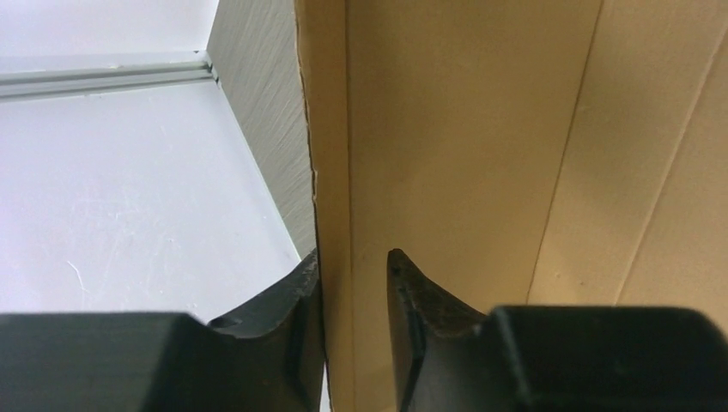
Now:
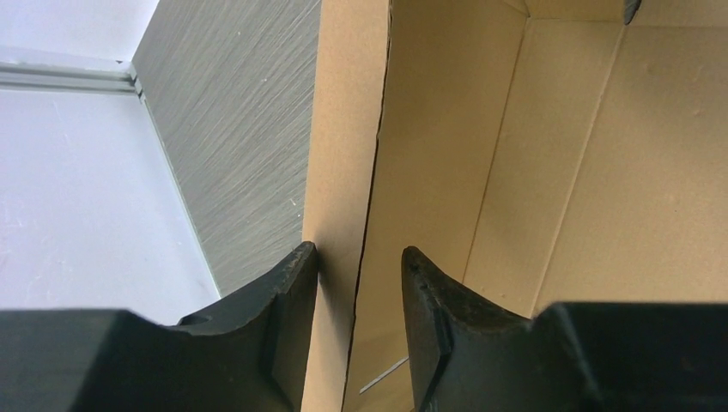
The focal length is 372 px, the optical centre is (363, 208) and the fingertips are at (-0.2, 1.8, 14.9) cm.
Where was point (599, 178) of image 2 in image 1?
[706, 158]
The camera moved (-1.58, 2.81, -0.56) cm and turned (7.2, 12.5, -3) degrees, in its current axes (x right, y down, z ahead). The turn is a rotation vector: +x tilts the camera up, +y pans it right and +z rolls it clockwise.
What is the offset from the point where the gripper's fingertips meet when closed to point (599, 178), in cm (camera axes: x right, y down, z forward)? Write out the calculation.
Same point in image 1: (706, 158)
Lens distortion: small
With the camera's turn undone = (706, 158) rotated by (-7.2, -12.5, 3) degrees = (579, 222)
Shift in y = 222 - 178 = 44 px
Pixels from centre = 222 - 208 = 14 px
Depth = (focal length * move down - pixels from centre * move ahead) / shift = (372 * 2.81 - 14 * (-0.56)) / 44 = (1045.32 - (-7.84)) / 44 = 1053.16 / 44 = 23.9 cm
Right of the camera ≈ 15.4 cm
Down from the camera ≈ -1.9 cm
Offset = (right, down, depth) - fingertips = (15.4, -1.9, 23.9) - (-0.2, 1.8, 14.9) = (15.6, -3.7, 9.0) cm
If I closed now, would that point be between the fingertips? no
